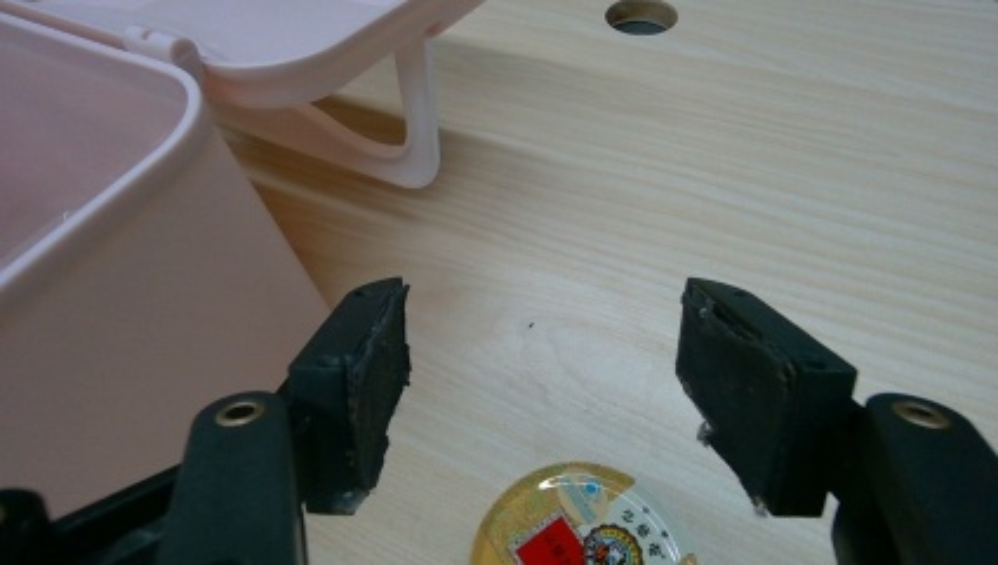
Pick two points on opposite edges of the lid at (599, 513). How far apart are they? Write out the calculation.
True span: about 5.6 cm
Edge pixels: (488, 513), (667, 513)
Span in the image = 667 - 488 = 179 px
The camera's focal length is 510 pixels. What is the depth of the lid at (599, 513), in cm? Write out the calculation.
Depth = focal length * true span / span in the image = 510 * 5.6 / 179 = 16.0 cm
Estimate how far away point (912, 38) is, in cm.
32.0
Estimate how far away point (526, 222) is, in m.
0.260
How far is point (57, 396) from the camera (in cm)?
11.1
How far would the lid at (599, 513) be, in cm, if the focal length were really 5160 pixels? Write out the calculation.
Depth = focal length * true span / span in the image = 5160 * 5.6 / 179 = 161.4 cm
